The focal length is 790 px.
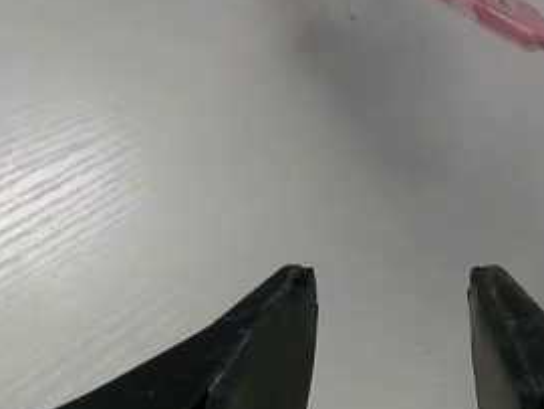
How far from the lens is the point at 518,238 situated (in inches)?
15.43

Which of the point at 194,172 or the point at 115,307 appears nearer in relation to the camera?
the point at 115,307

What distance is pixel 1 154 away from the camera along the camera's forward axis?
29.7 cm

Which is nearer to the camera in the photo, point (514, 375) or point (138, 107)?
point (514, 375)

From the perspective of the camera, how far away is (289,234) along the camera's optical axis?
334 mm

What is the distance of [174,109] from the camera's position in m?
0.336

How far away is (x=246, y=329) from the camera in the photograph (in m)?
0.109

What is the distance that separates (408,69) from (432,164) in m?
0.057

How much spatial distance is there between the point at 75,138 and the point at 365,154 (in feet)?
0.429

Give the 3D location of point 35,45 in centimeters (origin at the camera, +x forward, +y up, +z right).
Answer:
(32.2, 6.1, -8.9)

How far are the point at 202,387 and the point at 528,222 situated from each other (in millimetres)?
342

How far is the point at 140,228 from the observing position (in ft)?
1.008

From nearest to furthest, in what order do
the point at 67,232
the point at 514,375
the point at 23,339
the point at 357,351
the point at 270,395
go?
the point at 514,375 < the point at 270,395 < the point at 23,339 < the point at 67,232 < the point at 357,351

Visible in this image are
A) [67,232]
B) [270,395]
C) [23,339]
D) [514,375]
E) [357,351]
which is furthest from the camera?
[357,351]

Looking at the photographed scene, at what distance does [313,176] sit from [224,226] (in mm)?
52

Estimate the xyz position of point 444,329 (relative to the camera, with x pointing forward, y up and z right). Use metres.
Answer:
(0.347, -0.056, 0.077)

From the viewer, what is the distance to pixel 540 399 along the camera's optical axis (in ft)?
0.256

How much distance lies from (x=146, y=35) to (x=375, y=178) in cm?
11.9

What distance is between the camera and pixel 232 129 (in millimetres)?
344

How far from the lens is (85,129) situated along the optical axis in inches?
12.41

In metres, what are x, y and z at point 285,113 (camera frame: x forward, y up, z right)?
(0.361, 0.041, 0.007)

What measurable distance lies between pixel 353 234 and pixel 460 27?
0.553 feet

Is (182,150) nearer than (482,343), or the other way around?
(482,343)
